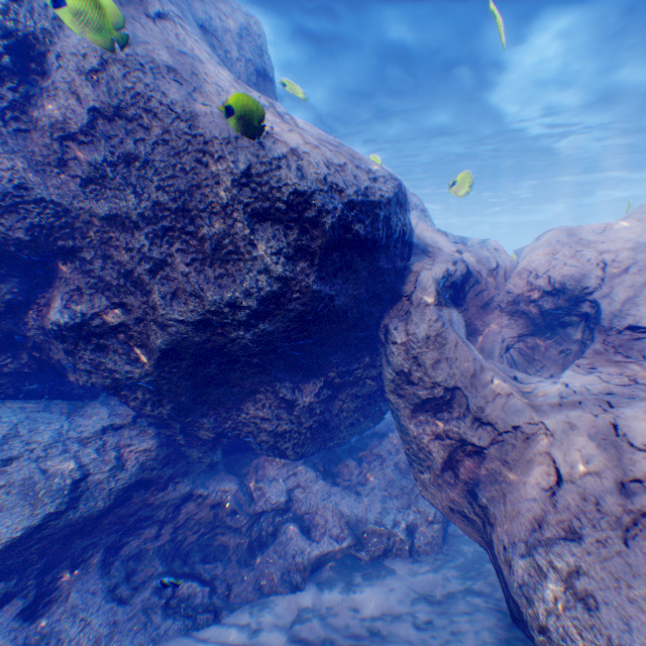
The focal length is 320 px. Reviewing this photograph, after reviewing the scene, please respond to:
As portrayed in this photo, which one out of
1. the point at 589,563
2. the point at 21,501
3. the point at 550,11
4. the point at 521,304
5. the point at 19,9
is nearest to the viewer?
the point at 589,563

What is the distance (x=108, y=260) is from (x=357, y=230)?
3131 mm

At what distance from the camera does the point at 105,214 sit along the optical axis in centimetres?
384

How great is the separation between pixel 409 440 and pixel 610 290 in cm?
396

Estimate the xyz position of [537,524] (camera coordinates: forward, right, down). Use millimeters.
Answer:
(3695, 2454, 2304)

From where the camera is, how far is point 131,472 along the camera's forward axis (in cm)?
510

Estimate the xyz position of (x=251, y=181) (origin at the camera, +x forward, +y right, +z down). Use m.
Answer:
(3.64, -0.80, -1.60)

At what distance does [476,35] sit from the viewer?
385 inches

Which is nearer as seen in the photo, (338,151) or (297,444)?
(338,151)

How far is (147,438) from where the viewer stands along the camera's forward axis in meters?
5.32

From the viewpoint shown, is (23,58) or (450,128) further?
(450,128)

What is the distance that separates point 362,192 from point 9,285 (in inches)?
184

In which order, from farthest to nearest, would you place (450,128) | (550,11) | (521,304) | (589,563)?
(450,128) → (550,11) → (521,304) → (589,563)

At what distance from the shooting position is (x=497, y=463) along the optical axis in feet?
14.6

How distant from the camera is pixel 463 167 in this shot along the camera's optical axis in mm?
21578

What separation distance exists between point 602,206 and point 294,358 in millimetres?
40781

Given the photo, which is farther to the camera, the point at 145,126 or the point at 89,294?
the point at 89,294

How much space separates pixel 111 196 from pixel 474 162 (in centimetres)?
2251

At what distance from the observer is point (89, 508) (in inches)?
186

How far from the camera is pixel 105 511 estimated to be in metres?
4.99

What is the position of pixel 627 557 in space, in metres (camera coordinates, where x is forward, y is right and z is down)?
(3.25, 3.06, 2.36)

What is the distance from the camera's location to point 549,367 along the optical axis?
5.88 m

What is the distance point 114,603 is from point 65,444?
2401 millimetres
